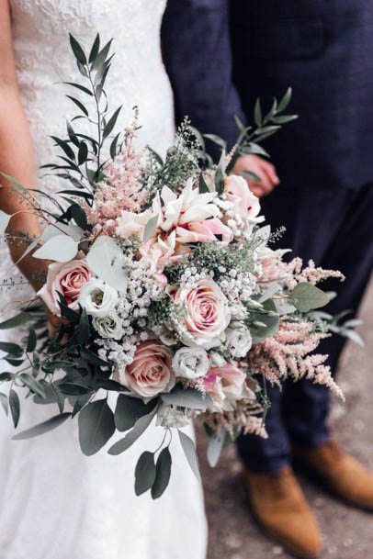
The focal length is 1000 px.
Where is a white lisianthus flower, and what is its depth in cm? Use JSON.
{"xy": [97, 298], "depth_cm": 104.7}
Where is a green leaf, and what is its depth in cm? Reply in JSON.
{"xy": [42, 427], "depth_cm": 116.2}
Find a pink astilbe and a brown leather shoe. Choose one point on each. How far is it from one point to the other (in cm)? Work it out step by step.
Pink astilbe: at (118, 187), depth: about 108.5 cm
Brown leather shoe: at (284, 511), depth: about 175.8 cm
Difference in the image plane: about 56.5 cm
Depth difference = 175.8 - 108.5 = 67.3 cm
Total distance = sqrt(difference in the image plane^2 + depth difference^2) = sqrt(56.5^2 + 67.3^2) = 87.9 cm
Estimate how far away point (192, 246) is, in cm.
107.6
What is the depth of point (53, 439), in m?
1.353
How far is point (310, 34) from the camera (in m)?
1.452
